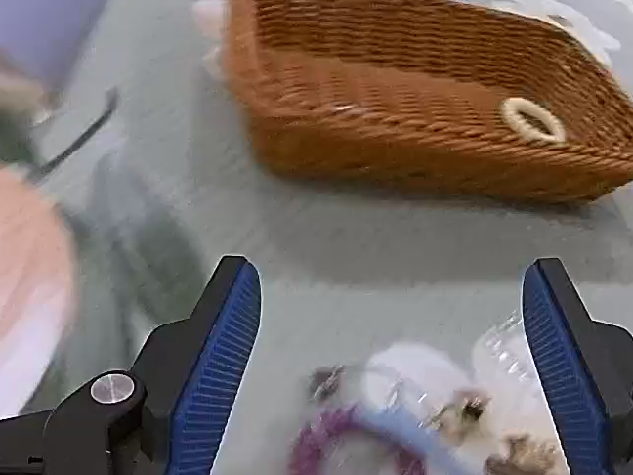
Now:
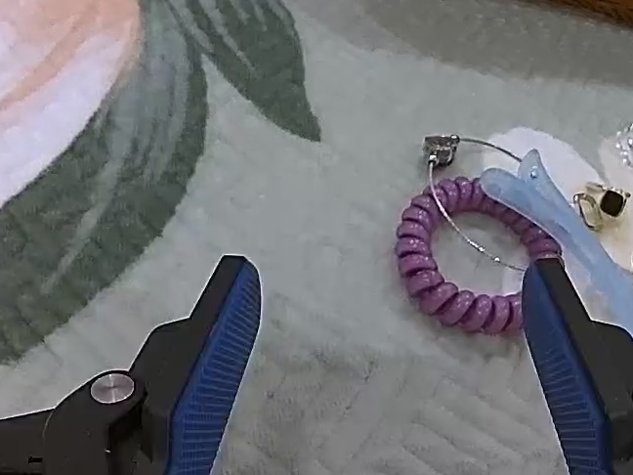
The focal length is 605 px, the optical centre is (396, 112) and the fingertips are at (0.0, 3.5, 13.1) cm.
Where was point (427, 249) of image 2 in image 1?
[313, 470]
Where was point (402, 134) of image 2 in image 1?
[297, 363]
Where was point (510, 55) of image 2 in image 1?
[395, 265]
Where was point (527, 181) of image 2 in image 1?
[392, 411]
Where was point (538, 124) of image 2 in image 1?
[416, 335]
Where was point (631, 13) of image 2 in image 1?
[517, 193]
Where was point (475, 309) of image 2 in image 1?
out of view
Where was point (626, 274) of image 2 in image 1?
out of view
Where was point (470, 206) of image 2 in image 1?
[349, 427]
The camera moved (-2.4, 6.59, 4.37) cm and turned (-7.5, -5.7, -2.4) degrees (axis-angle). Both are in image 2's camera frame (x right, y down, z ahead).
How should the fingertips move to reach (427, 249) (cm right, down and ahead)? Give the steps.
Match in image 1: (313, 470)
Lens distortion: too large to triangulate
Depth by eye ≈ 16.6 cm
Right of the camera = (x − centre x) × depth ÷ focal length = (427 − 396) × 16.6 ÷ 605 = 0.9 cm
Down from the camera = (y − centre y) × depth ÷ focal length = (249 − 112) × 16.6 ÷ 605 = 3.8 cm
Offset = (right, down, depth) − fingertips = (0.9, 3.8, 16.6) − (0.0, 3.5, 13.1) = (0.9, 0.3, 3.5) cm
Between the fingers? no
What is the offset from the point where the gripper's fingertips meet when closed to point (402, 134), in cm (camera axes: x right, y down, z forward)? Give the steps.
Match in image 1: (297, 363)
Lens distortion: too large to triangulate
Depth by eye ≈ 21.1 cm
Right of the camera = (x − centre x) × depth ÷ focal length = (402 − 396) × 21.1 ÷ 605 = 0.2 cm
Down from the camera = (y − centre y) × depth ÷ focal length = (134 − 112) × 21.1 ÷ 605 = 0.8 cm
Offset = (right, down, depth) − fingertips = (0.2, 0.8, 21.1) − (0.0, 3.5, 13.1) = (0.2, -2.7, 8.0) cm
Between the fingers? no
